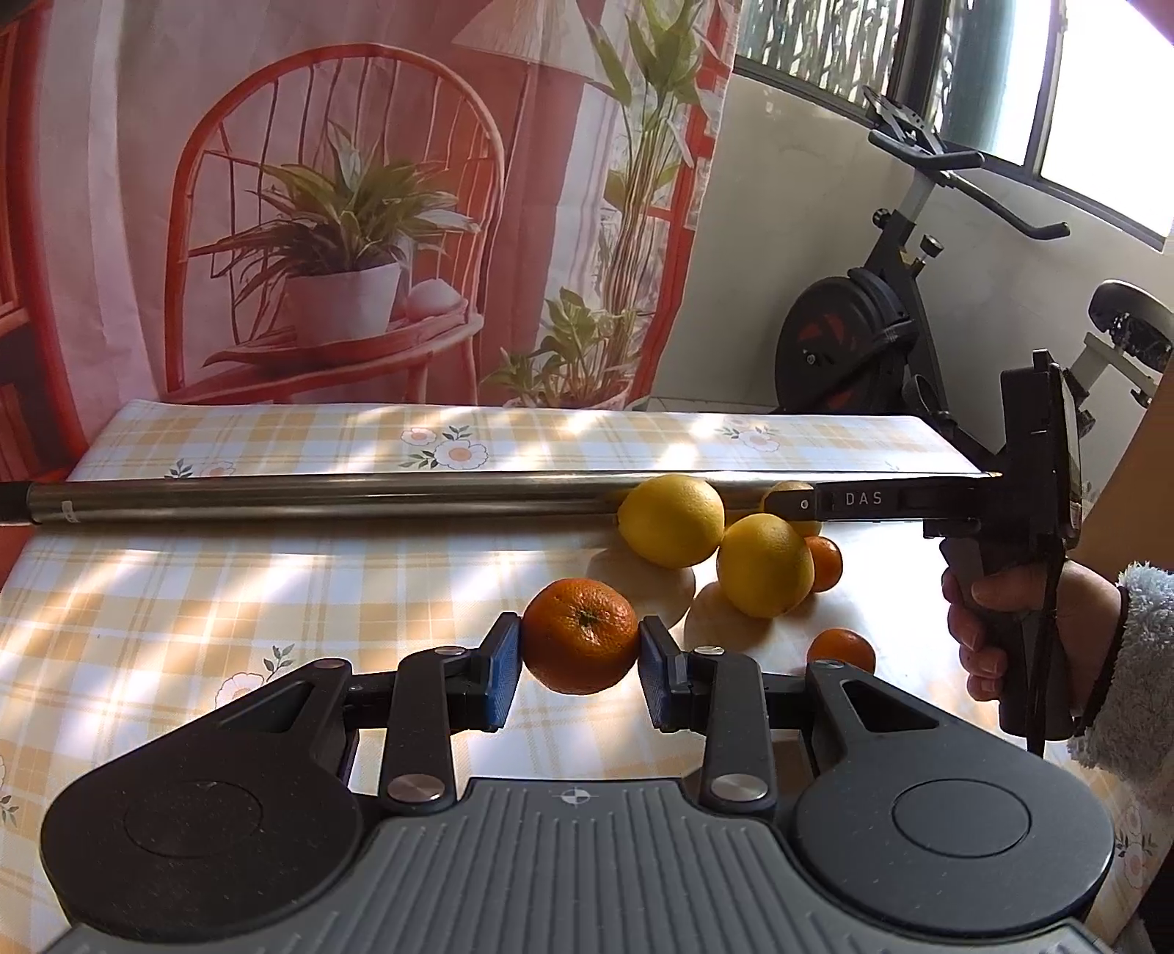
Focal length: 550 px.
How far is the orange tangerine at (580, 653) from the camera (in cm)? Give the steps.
Real span ≈ 3.1 cm
Edge pixels: (580, 578), (580, 695)
Span in pixels = 695 − 578 = 117 px
Depth = focal length × real span / span in pixels = 550 × 3.1 / 117 = 14.6 cm
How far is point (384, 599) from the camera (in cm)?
27.0
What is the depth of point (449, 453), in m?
0.384
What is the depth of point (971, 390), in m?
1.105
